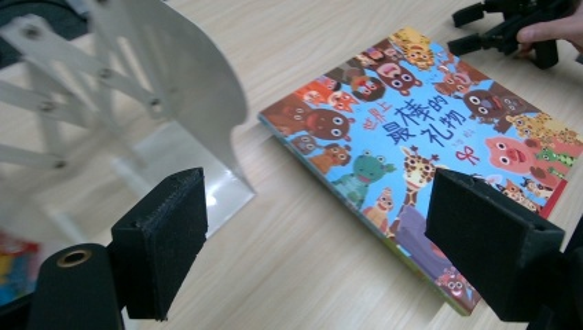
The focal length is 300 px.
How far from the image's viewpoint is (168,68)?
244 mm

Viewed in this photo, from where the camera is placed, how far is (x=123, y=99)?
0.36 m

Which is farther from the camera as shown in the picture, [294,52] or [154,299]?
[294,52]

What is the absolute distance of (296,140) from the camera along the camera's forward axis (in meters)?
0.30

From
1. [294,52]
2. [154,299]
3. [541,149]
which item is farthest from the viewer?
[294,52]

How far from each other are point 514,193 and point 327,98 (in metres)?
0.21

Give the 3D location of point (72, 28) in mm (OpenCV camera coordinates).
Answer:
(-1087, -679, 1471)

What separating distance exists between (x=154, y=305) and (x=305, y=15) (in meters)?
0.48

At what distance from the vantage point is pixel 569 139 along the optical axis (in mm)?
326

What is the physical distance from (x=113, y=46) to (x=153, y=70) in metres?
0.04

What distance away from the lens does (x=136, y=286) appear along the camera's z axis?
0.07 meters

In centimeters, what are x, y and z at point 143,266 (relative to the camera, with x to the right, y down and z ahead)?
(-3.2, 2.3, 6.6)

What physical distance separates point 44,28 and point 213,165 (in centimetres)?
17.2

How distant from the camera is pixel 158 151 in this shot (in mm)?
322

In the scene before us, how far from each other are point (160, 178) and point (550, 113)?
19.21 inches

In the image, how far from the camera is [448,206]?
8.8 centimetres

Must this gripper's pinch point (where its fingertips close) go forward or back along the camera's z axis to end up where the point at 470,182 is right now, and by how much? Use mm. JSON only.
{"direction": "back", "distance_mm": 29}

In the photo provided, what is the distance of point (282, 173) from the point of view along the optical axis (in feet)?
1.04

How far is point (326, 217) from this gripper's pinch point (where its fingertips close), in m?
0.19

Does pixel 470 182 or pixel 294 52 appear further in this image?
pixel 294 52

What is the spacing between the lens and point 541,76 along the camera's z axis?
422mm

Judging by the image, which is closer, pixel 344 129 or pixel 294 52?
pixel 344 129

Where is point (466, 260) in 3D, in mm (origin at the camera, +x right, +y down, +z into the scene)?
(49, 27, 82)

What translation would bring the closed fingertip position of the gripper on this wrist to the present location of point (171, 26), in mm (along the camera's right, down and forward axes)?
(-87, -95, 77)

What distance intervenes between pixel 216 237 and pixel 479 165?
0.885 ft

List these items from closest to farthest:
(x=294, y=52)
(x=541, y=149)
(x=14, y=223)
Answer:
(x=14, y=223), (x=541, y=149), (x=294, y=52)

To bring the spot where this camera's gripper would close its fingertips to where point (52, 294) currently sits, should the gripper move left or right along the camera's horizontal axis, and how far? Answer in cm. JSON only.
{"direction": "left", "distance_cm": 5.2}
